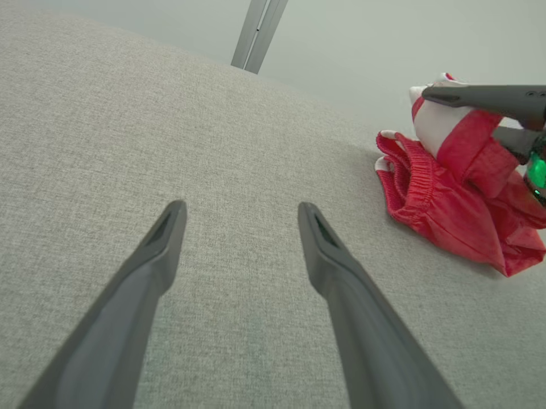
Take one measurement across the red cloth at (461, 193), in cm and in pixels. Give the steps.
True span: about 8.3 cm
Endpoints: (439, 246), (481, 149)
Span in pixels = sqrt((481 - 439)^2 + (246 - 149)^2) = 106 px
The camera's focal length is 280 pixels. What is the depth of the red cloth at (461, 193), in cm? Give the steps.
Depth = focal length * true span / span in pixels = 280 * 8.3 / 106 = 21.9 cm
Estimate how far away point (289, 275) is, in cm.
17.6
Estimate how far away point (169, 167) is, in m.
0.201
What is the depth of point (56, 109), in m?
0.205
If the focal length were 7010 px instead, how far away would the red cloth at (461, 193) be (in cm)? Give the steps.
Depth = focal length * true span / span in pixels = 7010 * 8.3 / 106 = 548.9 cm
